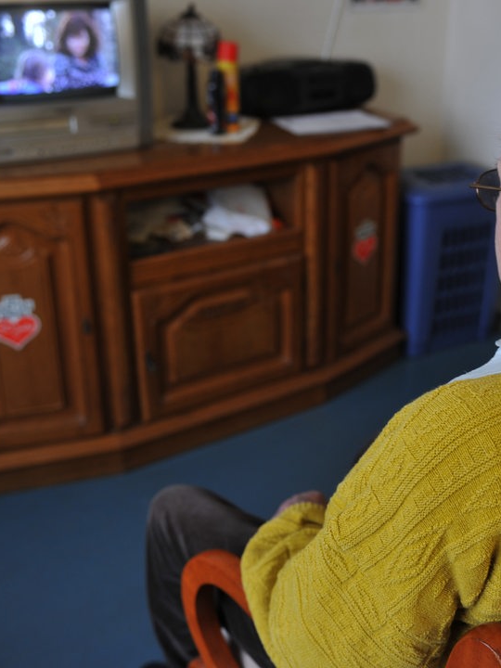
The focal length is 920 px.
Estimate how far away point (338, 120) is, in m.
2.862
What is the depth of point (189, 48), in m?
2.641
